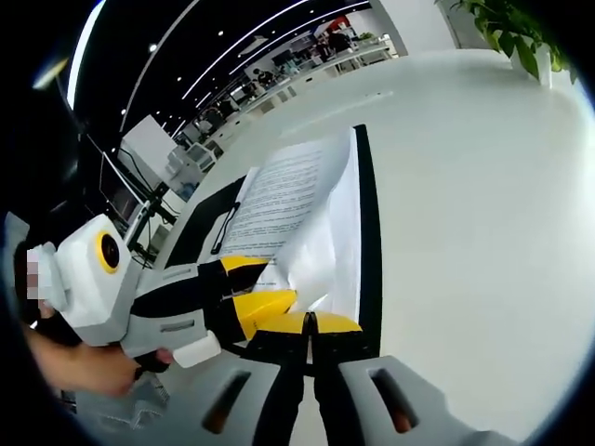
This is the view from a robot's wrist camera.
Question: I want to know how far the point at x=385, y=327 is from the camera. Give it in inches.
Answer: 4.0 in

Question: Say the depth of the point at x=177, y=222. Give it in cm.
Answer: 57.1 cm

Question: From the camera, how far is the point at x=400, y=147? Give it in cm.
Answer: 19.5 cm

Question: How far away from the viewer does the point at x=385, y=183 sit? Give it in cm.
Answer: 17.5 cm

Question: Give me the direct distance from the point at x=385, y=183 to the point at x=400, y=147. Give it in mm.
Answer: 64 mm

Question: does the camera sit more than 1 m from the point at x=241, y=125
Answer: yes

